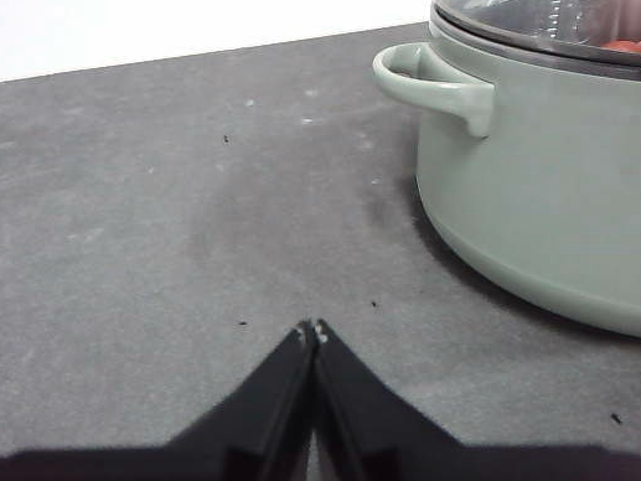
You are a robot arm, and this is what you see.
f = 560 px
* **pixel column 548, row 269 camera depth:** 260 millimetres
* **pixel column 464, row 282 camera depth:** 322 millimetres
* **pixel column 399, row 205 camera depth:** 393 millimetres
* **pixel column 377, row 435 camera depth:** 82 millimetres
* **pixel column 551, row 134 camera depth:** 229 millimetres
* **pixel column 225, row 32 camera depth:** 721 millimetres
